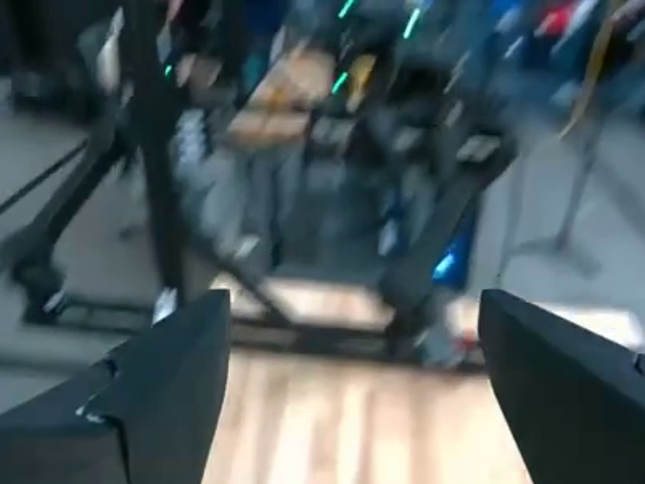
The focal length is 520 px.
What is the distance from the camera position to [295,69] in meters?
2.177

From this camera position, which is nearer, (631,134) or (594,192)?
(594,192)

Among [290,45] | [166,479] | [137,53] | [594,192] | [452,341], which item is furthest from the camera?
[594,192]

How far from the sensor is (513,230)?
2958 mm

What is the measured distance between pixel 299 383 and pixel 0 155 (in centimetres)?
332.8

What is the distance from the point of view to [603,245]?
2.839 m

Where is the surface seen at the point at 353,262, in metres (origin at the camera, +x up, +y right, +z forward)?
(-0.090, 0.134, 2.306)

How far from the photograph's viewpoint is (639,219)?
3.090 metres

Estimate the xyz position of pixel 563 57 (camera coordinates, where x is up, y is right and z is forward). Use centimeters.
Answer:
(150.2, 195.9, 420.1)

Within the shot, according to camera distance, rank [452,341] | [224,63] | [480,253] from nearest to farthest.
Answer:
[452,341] → [224,63] → [480,253]

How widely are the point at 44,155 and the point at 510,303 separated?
374.5cm

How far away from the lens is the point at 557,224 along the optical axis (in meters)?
3.019

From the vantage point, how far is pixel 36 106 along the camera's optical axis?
370.0cm

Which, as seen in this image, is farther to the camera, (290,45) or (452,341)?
(290,45)

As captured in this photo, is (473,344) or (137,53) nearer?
(137,53)

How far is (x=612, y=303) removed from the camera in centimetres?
241.7

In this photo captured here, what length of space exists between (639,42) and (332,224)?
323.2 centimetres

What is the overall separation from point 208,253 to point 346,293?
0.319m

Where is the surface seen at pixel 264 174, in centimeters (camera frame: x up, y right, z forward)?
(23.8, -20.3, 183.6)

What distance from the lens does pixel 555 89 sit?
435.0 centimetres

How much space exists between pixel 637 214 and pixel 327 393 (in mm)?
3026

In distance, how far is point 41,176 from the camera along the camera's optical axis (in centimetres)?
309.8

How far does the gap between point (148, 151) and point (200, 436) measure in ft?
2.099
